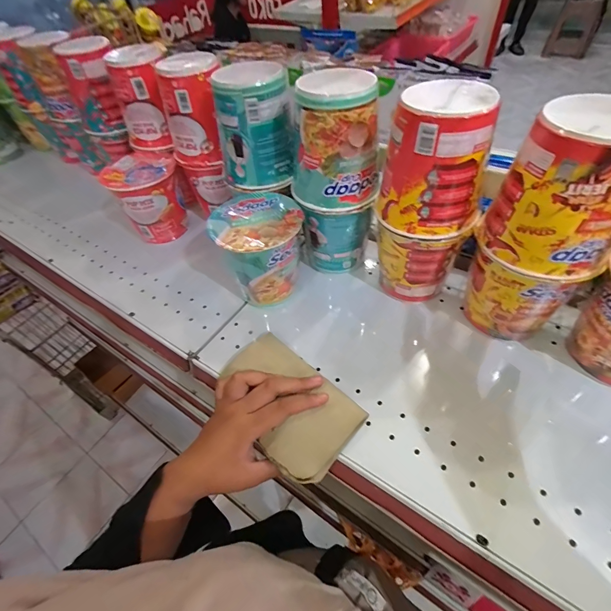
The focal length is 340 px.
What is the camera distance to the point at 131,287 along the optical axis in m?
0.486

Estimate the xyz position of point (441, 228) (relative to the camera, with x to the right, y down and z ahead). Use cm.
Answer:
(13.3, -7.5, 32.9)

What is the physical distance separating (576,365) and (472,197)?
0.210 meters

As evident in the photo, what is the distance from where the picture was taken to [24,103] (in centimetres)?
64.2

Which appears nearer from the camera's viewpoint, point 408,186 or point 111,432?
point 408,186

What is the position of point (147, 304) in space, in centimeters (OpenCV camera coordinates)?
(-21.7, -0.2, 46.4)

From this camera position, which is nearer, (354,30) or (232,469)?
(232,469)

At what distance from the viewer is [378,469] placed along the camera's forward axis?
12.17 inches

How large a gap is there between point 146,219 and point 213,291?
0.495 ft

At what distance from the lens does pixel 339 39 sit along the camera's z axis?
131.8 centimetres

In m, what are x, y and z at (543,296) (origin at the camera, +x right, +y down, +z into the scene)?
(0.219, -0.008, 0.310)

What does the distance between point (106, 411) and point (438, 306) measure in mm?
1506

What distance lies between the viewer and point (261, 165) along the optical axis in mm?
400

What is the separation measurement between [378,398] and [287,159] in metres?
0.298

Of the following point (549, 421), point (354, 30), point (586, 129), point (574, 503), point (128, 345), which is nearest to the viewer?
point (586, 129)

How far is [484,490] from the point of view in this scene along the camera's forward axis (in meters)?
0.289

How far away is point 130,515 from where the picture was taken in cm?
35.1

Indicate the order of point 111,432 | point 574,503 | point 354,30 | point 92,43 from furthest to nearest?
point 111,432
point 354,30
point 92,43
point 574,503

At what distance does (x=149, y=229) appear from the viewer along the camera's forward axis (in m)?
0.505

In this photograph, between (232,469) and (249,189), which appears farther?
(249,189)

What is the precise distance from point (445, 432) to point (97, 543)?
14.56 inches

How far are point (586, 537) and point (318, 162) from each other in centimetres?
39.5

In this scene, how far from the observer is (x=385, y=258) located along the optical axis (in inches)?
15.74
